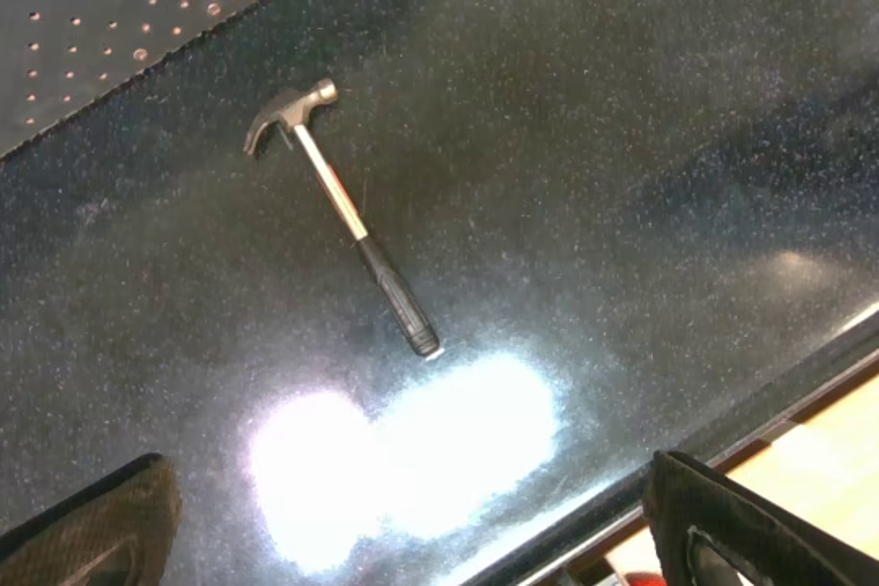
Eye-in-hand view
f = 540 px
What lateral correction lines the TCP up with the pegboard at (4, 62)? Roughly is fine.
Left 22 centimetres.
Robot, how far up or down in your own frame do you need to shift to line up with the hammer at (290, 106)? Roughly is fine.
Up 2 centimetres.
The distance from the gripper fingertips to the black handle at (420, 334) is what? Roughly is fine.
23 centimetres.
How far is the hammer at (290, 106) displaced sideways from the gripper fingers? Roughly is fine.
Left 8 centimetres.
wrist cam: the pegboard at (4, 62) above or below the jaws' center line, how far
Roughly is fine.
Up 5 centimetres.
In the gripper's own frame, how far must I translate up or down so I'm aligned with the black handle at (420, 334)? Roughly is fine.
Down 10 centimetres.
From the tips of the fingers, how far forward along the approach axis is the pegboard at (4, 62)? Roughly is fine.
23 centimetres.
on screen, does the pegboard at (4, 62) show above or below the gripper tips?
Above.
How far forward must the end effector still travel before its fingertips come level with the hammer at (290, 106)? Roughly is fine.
26 centimetres.
